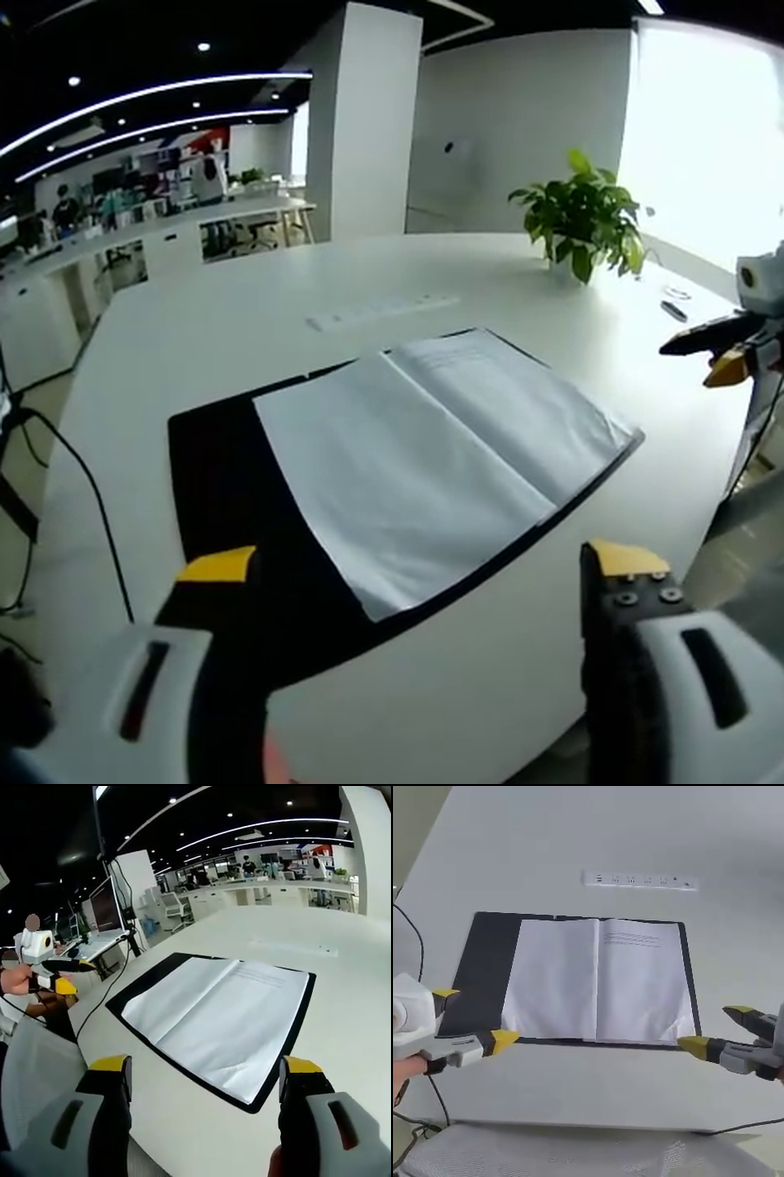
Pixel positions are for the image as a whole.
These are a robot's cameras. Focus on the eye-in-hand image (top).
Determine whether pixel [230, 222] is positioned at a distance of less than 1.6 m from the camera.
no
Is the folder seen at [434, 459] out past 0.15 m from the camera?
yes
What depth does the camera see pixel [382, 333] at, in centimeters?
Roughly 54.7 cm from the viewpoint.
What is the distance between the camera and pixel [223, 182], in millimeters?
Looks like 3523 mm.
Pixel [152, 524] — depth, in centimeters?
It's roughly 25.1 cm from the lens.
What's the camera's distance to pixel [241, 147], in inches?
Looks like 203.0 in.
